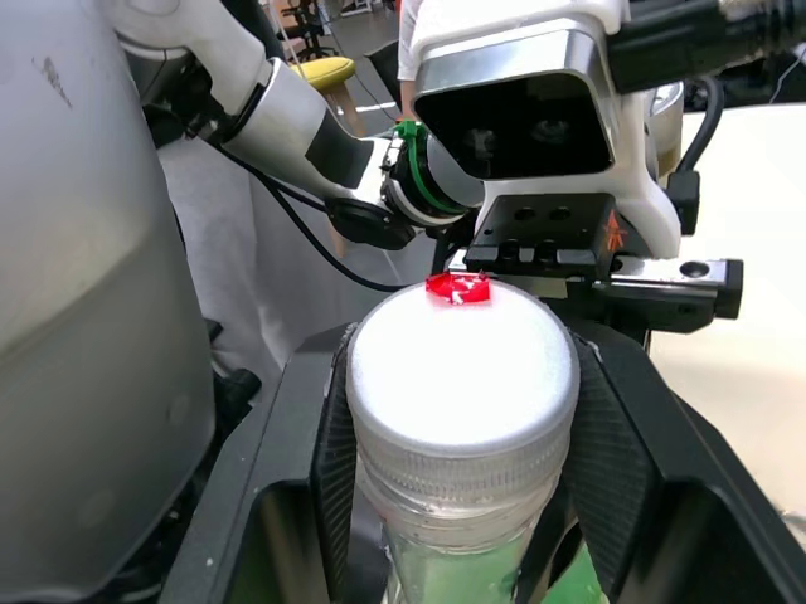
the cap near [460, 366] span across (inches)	1.4
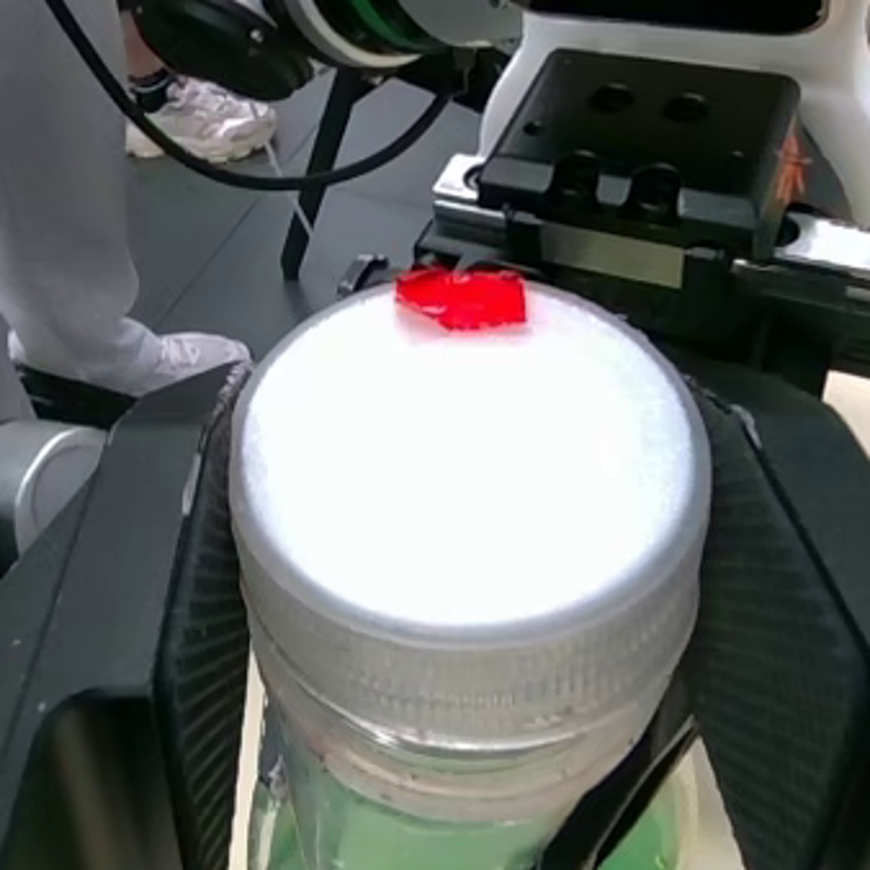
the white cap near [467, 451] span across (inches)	1.4
